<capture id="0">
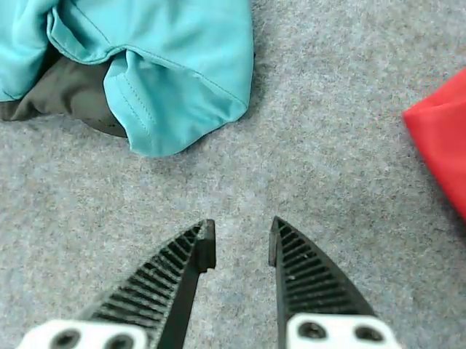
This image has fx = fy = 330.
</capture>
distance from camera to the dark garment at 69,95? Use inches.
~8.1 in
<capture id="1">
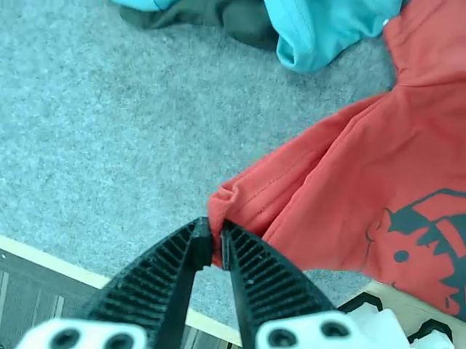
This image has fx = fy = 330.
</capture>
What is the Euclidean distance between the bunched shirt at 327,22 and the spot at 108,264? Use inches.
~10.2 in
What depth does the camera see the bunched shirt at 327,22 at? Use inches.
~8.5 in
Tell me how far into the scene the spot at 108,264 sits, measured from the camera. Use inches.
~11.6 in
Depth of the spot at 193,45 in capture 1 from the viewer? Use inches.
~9.8 in
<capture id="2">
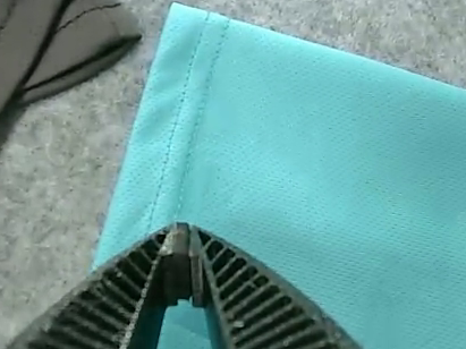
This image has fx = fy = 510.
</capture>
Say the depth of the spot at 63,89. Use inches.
~6.0 in
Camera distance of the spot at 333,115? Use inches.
~6.4 in
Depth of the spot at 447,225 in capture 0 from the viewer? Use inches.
~7.6 in
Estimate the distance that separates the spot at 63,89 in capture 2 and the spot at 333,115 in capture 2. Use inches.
~3.3 in
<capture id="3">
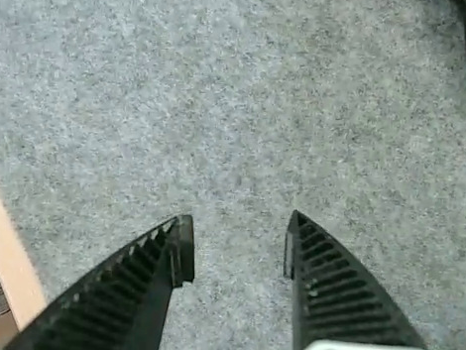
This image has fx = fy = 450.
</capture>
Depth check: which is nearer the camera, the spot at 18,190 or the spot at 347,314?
the spot at 347,314
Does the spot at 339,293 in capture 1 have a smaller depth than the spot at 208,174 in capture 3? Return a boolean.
false
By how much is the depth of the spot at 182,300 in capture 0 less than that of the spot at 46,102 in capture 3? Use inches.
4.4 in
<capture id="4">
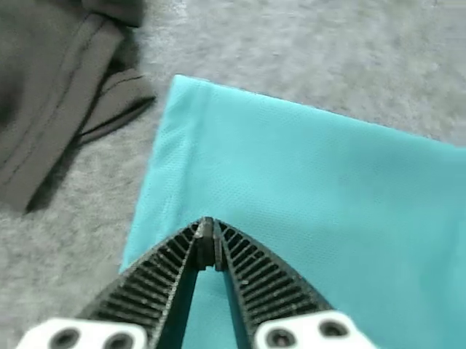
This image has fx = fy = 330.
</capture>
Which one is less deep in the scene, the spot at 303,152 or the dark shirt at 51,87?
the dark shirt at 51,87
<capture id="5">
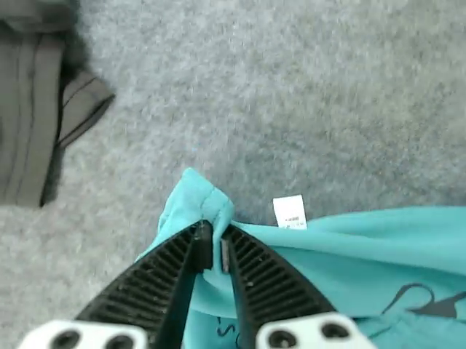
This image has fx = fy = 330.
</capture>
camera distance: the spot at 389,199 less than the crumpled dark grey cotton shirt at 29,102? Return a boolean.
false
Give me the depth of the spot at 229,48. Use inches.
~6.7 in
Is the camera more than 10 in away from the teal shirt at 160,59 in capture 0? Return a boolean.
false
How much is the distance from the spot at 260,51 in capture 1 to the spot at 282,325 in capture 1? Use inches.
~8.1 in
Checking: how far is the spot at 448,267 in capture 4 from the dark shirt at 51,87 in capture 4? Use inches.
~8.0 in
